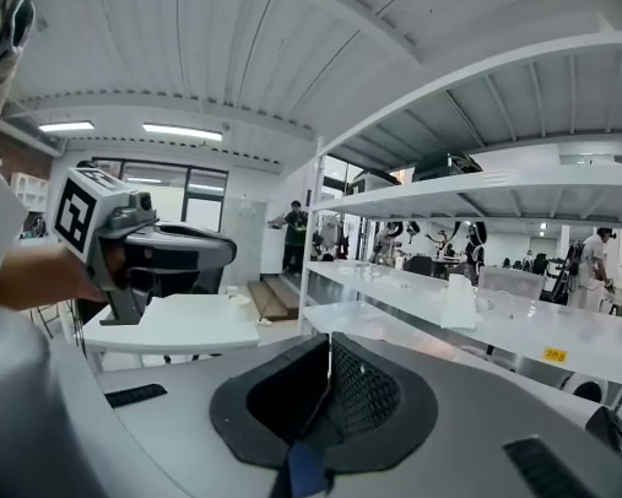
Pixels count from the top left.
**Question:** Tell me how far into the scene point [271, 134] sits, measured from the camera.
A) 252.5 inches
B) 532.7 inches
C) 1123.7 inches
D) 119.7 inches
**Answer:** D)

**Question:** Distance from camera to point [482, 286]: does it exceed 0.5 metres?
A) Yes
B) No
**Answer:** A)

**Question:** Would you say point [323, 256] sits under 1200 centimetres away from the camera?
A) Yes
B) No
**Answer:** A)

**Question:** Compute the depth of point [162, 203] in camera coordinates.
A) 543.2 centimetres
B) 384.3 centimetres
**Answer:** B)

